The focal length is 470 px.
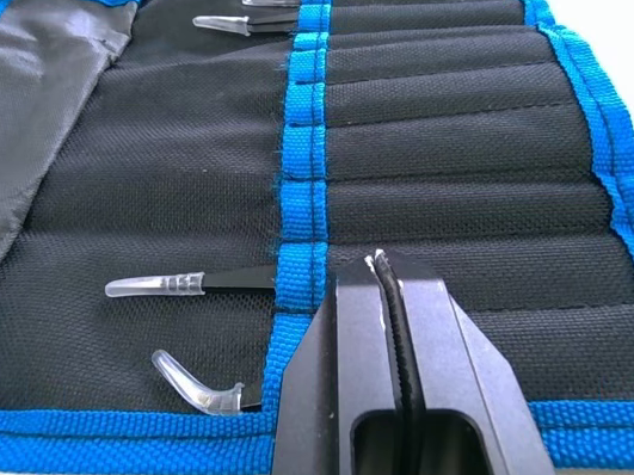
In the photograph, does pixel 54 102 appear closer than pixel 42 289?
No

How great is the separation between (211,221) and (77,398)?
51mm

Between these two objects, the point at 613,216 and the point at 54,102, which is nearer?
the point at 613,216

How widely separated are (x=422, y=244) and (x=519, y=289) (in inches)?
0.95

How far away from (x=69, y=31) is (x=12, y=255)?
10.4cm

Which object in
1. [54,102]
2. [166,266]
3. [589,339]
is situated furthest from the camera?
[54,102]

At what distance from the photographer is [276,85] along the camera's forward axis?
5.84 inches

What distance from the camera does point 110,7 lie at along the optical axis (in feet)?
0.650

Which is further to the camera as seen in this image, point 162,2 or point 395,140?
point 162,2

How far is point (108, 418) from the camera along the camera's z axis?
0.094 m

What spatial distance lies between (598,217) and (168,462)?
0.350 ft

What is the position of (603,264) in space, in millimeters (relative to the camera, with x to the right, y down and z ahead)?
(64, 6, 101)

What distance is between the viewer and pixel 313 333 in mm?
70

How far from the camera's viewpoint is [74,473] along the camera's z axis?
88 millimetres

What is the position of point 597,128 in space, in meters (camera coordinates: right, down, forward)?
(0.071, -0.028, 0.114)

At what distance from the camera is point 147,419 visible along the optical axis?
93 millimetres

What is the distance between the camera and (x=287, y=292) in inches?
4.15

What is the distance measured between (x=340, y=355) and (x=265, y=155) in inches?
3.25

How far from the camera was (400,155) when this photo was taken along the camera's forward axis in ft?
0.398

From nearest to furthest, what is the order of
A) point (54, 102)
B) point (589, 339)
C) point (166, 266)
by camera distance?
1. point (589, 339)
2. point (166, 266)
3. point (54, 102)

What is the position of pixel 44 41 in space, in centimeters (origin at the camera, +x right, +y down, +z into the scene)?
(-10.5, -7.6, 18.0)

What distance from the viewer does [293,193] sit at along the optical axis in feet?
0.393

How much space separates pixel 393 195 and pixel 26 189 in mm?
103
